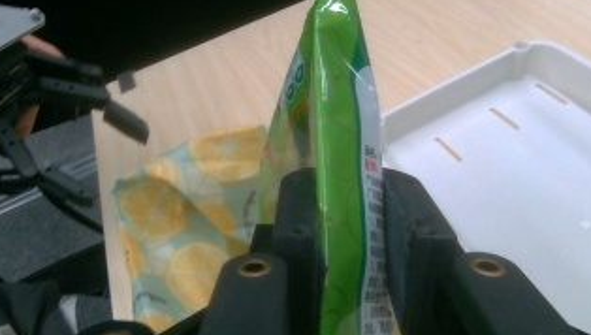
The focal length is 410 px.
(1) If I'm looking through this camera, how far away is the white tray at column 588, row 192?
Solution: approx. 30.8 centimeters
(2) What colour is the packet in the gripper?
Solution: The packet is mostly green.
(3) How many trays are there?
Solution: There is one tray.
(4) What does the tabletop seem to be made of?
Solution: Light wood.
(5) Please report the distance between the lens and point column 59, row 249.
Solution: approx. 128.1 centimeters
